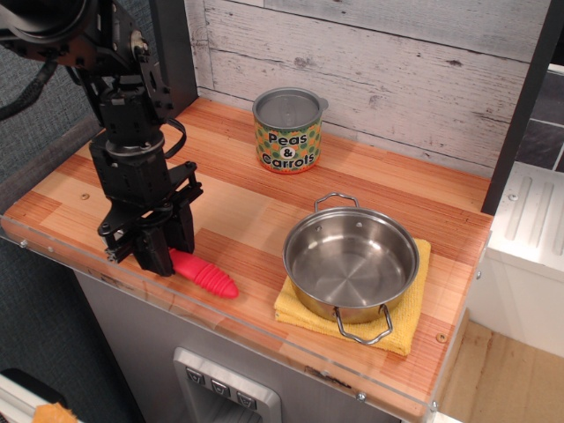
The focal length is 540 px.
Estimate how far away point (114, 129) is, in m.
0.358
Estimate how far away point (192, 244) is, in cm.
43.7
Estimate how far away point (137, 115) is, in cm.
35.2
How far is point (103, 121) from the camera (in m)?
0.367
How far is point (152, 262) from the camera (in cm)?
40.1
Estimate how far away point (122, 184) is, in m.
0.386
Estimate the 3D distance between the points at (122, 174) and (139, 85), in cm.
6.4
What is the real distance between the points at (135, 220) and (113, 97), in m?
0.091
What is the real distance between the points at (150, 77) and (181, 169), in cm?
9.8
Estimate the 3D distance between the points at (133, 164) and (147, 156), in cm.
1.1
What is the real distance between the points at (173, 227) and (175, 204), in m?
0.023
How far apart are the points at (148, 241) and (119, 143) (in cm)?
7.3
